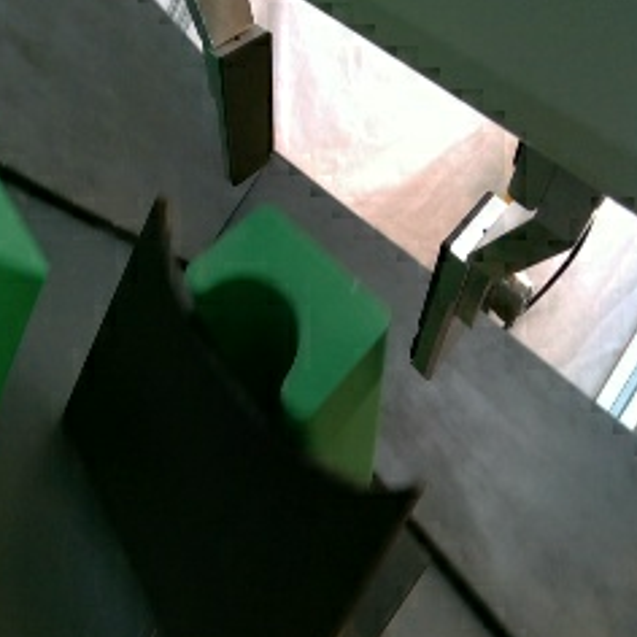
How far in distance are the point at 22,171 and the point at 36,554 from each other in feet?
0.882

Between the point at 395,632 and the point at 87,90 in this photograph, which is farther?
the point at 87,90

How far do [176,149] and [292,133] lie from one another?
1.013ft

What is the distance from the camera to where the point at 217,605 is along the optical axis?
0.378 feet

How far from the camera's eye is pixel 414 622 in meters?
0.221

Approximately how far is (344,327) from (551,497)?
29.0 cm

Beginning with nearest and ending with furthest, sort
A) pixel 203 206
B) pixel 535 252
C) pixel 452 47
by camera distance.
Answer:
1. pixel 452 47
2. pixel 535 252
3. pixel 203 206

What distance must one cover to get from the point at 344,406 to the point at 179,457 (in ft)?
0.175

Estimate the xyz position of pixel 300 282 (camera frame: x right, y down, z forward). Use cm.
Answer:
(-0.5, -0.8, 13.0)

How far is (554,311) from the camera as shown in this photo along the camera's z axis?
1.647 feet

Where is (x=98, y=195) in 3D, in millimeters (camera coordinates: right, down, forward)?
(-188, -79, 355)

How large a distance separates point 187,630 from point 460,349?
34.4cm

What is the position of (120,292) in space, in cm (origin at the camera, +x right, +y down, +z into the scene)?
(-7.5, -0.7, 15.7)

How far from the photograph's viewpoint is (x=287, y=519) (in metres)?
0.109

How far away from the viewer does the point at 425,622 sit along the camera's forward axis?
0.753 feet

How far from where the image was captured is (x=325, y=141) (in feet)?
2.245

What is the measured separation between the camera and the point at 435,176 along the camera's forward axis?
1.888 feet

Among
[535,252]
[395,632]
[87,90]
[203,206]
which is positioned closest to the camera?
[535,252]

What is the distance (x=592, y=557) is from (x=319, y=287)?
11.65 inches

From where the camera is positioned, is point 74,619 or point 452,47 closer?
point 452,47

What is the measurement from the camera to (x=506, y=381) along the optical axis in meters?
0.392

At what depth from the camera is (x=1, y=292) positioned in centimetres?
10.8

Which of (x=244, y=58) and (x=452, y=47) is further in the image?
(x=244, y=58)
